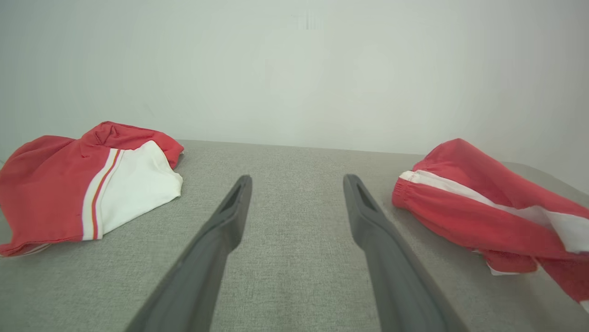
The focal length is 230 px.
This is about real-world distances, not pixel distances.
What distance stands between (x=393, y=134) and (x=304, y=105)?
0.925 feet

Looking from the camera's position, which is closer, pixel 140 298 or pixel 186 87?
pixel 140 298

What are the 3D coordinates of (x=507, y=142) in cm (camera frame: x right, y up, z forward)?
(69.4, 11.0, 70.3)

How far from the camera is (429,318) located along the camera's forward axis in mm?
52

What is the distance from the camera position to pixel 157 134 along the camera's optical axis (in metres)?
0.355

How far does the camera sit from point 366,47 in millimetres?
546

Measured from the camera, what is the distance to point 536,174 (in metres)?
0.512

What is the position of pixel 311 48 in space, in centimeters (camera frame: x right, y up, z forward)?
(3.7, 31.3, 53.6)

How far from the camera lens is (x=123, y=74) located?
0.519m

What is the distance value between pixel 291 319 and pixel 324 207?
0.461 ft

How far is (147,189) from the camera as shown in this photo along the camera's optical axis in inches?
10.82

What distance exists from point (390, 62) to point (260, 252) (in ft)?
1.899

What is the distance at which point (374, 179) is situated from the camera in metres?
0.368

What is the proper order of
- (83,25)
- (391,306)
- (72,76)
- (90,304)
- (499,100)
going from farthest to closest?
1. (499,100)
2. (72,76)
3. (83,25)
4. (90,304)
5. (391,306)

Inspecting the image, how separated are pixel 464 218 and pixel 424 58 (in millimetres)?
517

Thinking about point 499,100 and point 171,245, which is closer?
point 171,245

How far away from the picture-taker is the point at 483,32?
0.551 metres

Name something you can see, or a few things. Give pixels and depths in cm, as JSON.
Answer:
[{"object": "garment", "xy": [482, 203], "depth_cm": 22.3}]
